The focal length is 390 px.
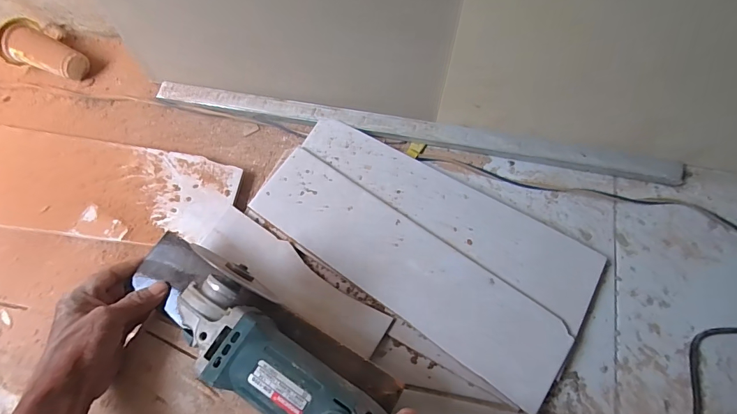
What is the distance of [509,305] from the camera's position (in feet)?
1.468

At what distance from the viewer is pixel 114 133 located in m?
0.567

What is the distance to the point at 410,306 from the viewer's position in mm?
454

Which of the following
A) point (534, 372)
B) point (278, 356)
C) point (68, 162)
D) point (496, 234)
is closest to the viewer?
point (278, 356)

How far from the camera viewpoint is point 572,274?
1.521 feet

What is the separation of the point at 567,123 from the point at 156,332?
1.790 ft

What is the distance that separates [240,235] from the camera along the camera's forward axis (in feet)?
1.602

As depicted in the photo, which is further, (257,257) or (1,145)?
(1,145)

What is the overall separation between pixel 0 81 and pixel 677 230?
996 millimetres

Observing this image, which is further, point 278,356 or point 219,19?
point 219,19

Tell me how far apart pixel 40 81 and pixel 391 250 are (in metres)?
0.602

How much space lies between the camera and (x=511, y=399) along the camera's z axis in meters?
0.419

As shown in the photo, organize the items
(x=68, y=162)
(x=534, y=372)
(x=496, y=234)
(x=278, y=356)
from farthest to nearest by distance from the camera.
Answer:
1. (x=68, y=162)
2. (x=496, y=234)
3. (x=534, y=372)
4. (x=278, y=356)

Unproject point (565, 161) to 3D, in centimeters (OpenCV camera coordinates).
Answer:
(26.3, -6.1, 52.5)

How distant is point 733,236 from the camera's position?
0.498 metres

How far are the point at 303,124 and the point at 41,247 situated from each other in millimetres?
379

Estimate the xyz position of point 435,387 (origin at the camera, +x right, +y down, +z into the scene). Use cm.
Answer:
(7.6, 20.7, 45.1)

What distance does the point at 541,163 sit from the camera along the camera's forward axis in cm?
53.0

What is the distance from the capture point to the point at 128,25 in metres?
0.514

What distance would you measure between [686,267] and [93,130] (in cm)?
81.9

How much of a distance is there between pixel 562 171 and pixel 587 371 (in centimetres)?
25.1

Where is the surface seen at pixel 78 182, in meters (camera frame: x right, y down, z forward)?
(-0.395, -0.034, 0.535)
